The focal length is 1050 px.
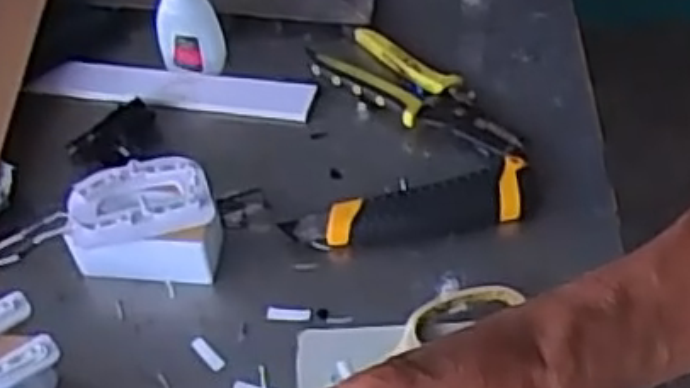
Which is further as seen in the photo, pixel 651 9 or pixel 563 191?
pixel 651 9

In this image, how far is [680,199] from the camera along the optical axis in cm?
169.1

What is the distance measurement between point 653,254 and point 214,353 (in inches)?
13.72

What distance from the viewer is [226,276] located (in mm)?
650

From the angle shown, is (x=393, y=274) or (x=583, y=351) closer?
(x=583, y=351)

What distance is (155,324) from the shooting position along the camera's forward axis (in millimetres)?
637

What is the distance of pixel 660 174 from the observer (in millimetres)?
1698

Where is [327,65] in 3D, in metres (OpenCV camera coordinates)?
(-0.012, -0.089, 0.733)

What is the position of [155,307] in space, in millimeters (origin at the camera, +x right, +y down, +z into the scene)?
(-114, 68, 644)

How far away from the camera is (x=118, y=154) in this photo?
0.707 meters

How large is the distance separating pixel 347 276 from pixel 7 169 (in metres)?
0.231

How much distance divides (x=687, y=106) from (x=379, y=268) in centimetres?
121.5

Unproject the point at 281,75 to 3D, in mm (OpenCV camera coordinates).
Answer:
(-45, -83, 751)

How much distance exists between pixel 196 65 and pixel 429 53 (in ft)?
0.543

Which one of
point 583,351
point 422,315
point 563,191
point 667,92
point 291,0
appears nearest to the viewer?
point 583,351

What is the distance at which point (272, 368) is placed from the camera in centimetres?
60.5

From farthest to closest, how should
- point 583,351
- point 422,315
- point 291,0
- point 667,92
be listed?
point 667,92 > point 291,0 > point 422,315 > point 583,351

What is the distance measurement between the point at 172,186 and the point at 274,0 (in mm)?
219

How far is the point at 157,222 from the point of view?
623 mm

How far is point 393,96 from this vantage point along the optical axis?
71.5 centimetres

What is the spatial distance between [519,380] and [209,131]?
1.560ft

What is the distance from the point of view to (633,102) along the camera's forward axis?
1.681 m

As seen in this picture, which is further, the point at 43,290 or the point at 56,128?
the point at 56,128
